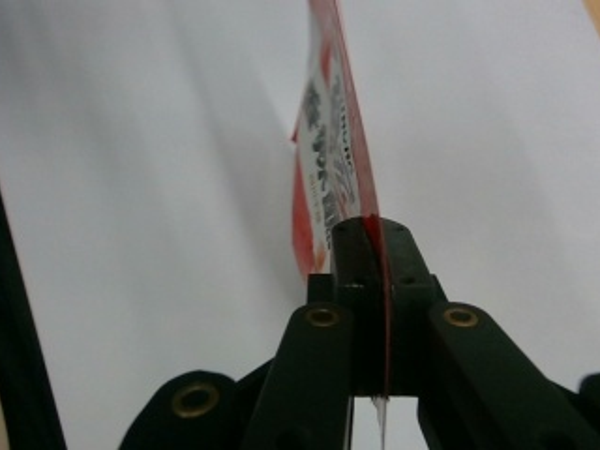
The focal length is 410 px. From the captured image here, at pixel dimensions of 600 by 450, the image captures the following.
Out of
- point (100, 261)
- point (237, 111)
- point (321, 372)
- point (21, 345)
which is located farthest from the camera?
point (21, 345)

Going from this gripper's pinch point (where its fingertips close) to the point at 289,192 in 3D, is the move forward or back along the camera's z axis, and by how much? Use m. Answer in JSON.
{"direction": "forward", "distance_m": 0.198}

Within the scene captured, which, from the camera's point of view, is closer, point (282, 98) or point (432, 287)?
point (432, 287)

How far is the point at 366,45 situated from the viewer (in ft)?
1.087

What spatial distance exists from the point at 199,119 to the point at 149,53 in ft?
0.220

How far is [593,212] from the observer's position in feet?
1.012

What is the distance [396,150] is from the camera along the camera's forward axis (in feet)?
1.036

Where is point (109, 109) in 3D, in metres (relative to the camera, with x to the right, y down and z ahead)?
(-0.143, -0.087, 0.317)

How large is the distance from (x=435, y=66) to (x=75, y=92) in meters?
0.283

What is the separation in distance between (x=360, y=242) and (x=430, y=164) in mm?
235

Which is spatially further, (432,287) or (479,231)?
(479,231)

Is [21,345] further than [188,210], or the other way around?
[21,345]

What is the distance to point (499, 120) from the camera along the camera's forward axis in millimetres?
321

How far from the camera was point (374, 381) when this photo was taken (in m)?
0.082

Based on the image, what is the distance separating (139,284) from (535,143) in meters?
0.325

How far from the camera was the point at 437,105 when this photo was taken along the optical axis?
0.323 m

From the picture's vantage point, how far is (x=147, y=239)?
0.987 feet

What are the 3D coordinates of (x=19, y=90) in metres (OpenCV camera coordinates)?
(-0.209, -0.100, 0.319)

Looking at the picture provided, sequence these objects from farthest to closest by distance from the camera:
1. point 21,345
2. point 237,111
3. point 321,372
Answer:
1. point 21,345
2. point 237,111
3. point 321,372

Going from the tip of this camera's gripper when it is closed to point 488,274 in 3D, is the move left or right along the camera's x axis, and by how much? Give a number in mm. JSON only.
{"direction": "right", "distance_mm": 126}

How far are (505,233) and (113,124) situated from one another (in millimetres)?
310

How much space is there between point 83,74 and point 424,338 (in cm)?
33.9

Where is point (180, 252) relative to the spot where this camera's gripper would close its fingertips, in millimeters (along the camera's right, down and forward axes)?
(-102, 11, 188)

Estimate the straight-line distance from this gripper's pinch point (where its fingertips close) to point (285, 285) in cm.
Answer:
19.0

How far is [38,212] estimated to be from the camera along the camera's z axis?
0.303 meters

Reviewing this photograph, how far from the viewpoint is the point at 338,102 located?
4.71 inches

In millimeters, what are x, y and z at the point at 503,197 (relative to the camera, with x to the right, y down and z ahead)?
(161, -22, 310)
